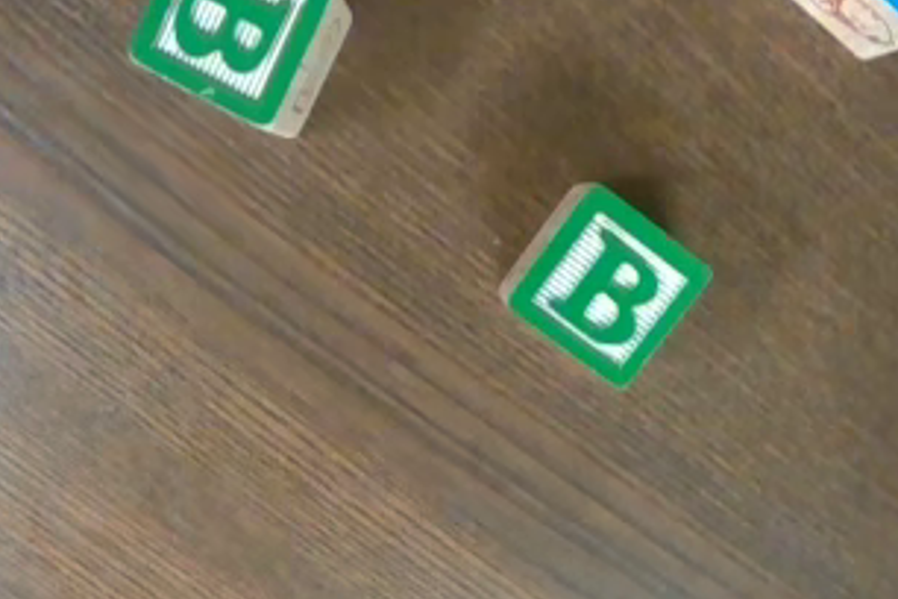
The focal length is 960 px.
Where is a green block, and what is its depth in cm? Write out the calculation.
Position in the image: (606, 280)
Edges: (540, 235), (669, 332)
Apparent size = √((669 − 540)² + (332 − 235)²) = 161 px
Real size ≈ 3.2 cm
Depth = focal length × real size / apparent size = 960 × 3.2 / 161 = 19.1 cm
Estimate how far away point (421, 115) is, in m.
0.211
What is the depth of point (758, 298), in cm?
21.9
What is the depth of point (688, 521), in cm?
22.9
